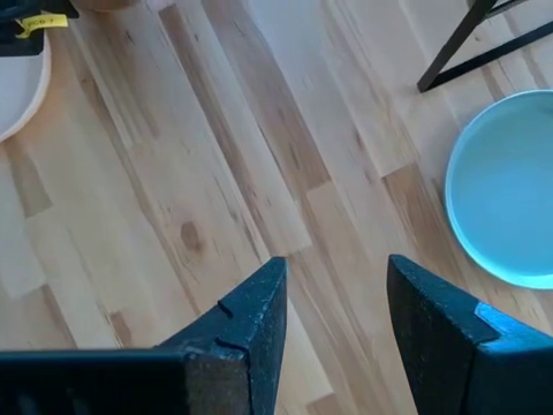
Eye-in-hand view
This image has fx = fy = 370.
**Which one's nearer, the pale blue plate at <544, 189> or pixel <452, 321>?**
Pixel <452, 321>

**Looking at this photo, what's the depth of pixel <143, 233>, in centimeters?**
About 39.0cm

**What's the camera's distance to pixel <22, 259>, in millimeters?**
About 402mm

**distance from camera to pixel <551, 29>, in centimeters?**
About 34.7cm

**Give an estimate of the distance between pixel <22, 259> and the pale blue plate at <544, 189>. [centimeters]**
About 53.2cm

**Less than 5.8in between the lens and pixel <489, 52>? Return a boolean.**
False

